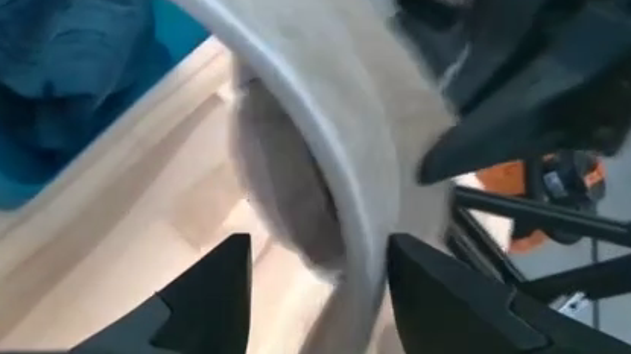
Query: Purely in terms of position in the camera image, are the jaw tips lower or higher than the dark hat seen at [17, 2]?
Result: lower
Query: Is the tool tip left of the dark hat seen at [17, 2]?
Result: no
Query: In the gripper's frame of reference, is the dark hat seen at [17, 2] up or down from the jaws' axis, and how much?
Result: up 0.052m
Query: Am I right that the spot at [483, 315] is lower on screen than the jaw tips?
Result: yes
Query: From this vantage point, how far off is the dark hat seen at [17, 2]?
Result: 0.333m
